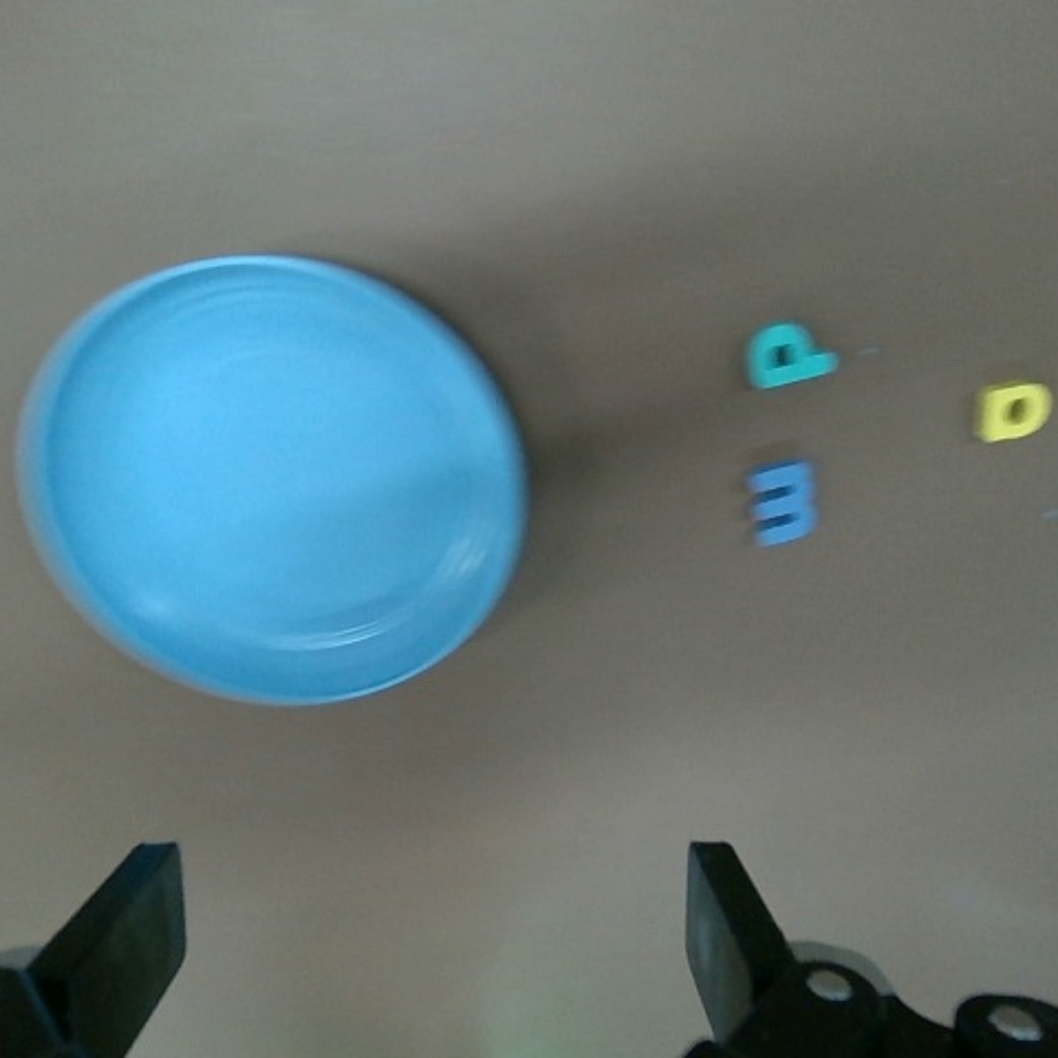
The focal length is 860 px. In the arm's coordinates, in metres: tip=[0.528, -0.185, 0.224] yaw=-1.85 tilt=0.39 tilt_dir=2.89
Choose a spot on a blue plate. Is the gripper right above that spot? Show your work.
Blue plate: pixel (272, 461)
Where the gripper would land: (458, 450)
Offset right in the image ≈ -0.078 m
Offset up in the image ≈ -0.004 m
Image right, in the arm's axes = (cos(yaw), sin(yaw)) = (cos(-1.85), sin(-1.85)) = (-0.276, -0.961)
Image up, in the arm's axes = (-sin(yaw), cos(yaw)) = (0.961, -0.276)
Move = offset right · image right + offset up · image up = -0.078 · (-0.276, -0.961) + (-0.004) · (0.961, -0.276) = (0.018, 0.076) m
Target = tip + move = (0.528, -0.185) + (0.018, 0.076) = (0.546, -0.109) m
Distance to move = √(0.018² + 0.076²) = 0.078 m
Lined up (within 0.02 m)? 0.078 ≥ 0.02, so no
